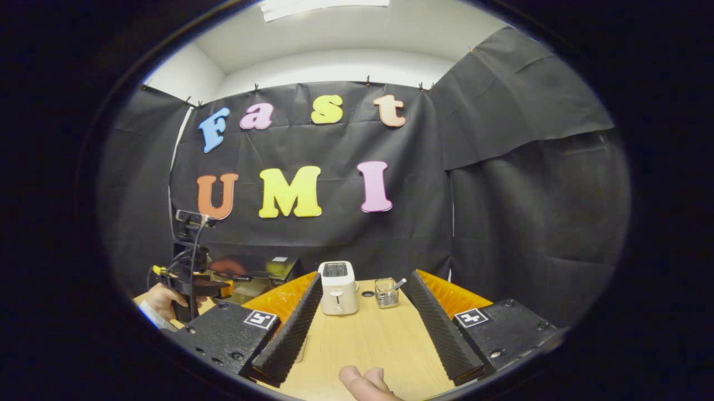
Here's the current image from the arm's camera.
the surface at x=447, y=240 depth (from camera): 92.7 cm.
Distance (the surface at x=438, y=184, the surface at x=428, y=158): 18.0 cm.
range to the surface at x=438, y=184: 94.6 cm.
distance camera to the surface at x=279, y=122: 91.4 cm.
